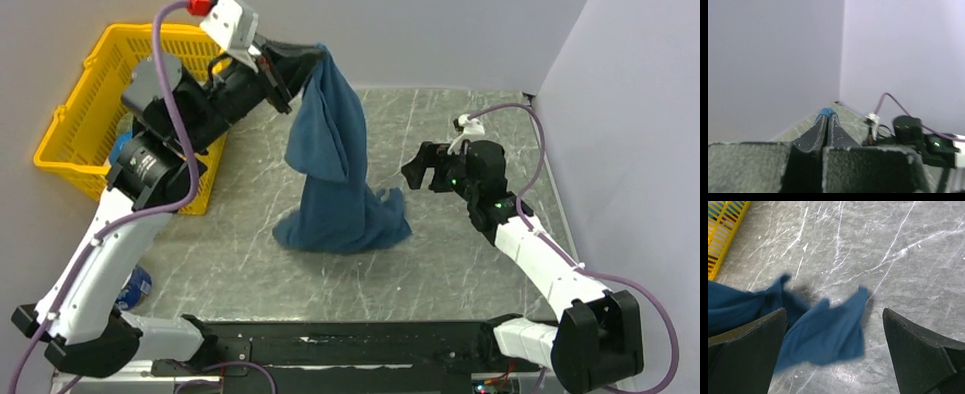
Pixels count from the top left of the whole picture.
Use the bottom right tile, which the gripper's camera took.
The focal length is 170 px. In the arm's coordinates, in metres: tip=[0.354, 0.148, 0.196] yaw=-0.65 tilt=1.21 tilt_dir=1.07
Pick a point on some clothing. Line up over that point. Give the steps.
Clothing: at (824, 333)
Where the gripper would land: (875, 329)
Offset right in the picture ~ -0.099 m
Offset up in the picture ~ -0.006 m
Picture right, in the arm's axes = (cos(yaw), sin(yaw)) = (cos(-0.65), sin(-0.65)) = (0.796, -0.605)
Picture up, in the arm's axes = (-sin(yaw), cos(yaw)) = (0.605, 0.796)
Move = offset right * picture right + offset up * picture up = -0.099 * (0.796, -0.605) + (-0.006) * (0.605, 0.796) = (-0.082, 0.055) m
New position = tip + move = (0.354, 0.148) + (-0.082, 0.055) = (0.272, 0.203) m
Length of the move = sqrt((-0.082)**2 + 0.055**2) = 0.099 m
Lined up to begin with (within 0.02 m)? 0.099 >= 0.02, so no
